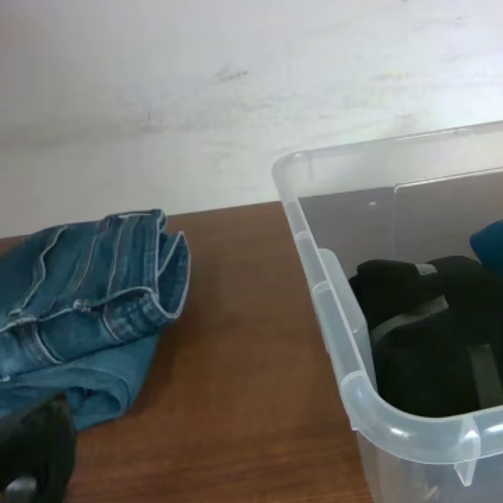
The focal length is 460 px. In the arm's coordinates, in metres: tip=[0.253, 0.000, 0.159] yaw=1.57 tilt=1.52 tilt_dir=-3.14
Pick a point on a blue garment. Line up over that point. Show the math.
Blue garment: at (59, 316)
Going straight down, the gripper lands: below the picture
Gap right in the picture ≈ -0.180 m
Gap up in the picture ≈ 0.191 m
Picture right, in the arm's axes = (cos(yaw), sin(yaw)) = (cos(1.57), sin(1.57)) = (0.001, 1.000)
Picture up, in the arm's axes = (-sin(yaw), cos(yaw)) = (-1.000, 0.001)
Move = gap right × picture right + gap up × picture up = -0.180 × (0.001, 1.000) + 0.191 × (-1.000, 0.001) = (-0.191, -0.180) m
Goal = tip + move = (0.253, 0.000) + (-0.191, -0.180) = (0.062, -0.180) m
Length of the move = √((-0.191)² + (-0.180)²) = 0.262 m
Lined up before moving (within 0.02 m)? 0.262 ≥ 0.02, so no
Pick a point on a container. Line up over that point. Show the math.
Container: at (394, 197)
Going straight down, the gripper lands: below the picture
Gap right in the picture ≈ 0.075 m
Gap up in the picture ≈ 0.291 m
Picture right, in the arm's axes = (cos(yaw), sin(yaw)) = (cos(1.57), sin(1.57)) = (0.001, 1.000)
Picture up, in the arm's axes = (-sin(yaw), cos(yaw)) = (-1.000, 0.001)
Move = gap right × picture right + gap up × picture up = 0.075 × (0.001, 1.000) + 0.291 × (-1.000, 0.001) = (-0.291, 0.075) m
Goal = tip + move = (0.253, 0.000) + (-0.291, 0.075) = (-0.038, 0.075) m
Length of the move = √((-0.291)² + 0.075²) = 0.301 m
Lined up before moving (within 0.02 m)? 0.301 ≥ 0.02, so no
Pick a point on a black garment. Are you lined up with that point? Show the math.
Black garment: at (499, 326)
Going straight down, the gripper lands: below the picture
Gap right in the picture ≈ 0.110 m
Gap up in the picture ≈ 0.145 m
Picture right, in the arm's axes = (cos(yaw), sin(yaw)) = (cos(1.57), sin(1.57)) = (0.001, 1.000)
Picture up, in the arm's axes = (-sin(yaw), cos(yaw)) = (-1.000, 0.001)
Move = gap right × picture right + gap up × picture up = 0.110 × (0.001, 1.000) + 0.145 × (-1.000, 0.001) = (-0.145, 0.110) m
Goal = tip + move = (0.253, 0.000) + (-0.145, 0.110) = (0.108, 0.110) m
Length of the move = √((-0.145)² + 0.110²) = 0.182 m
Lined up (within 0.02 m)? 0.182 ≥ 0.02, so no
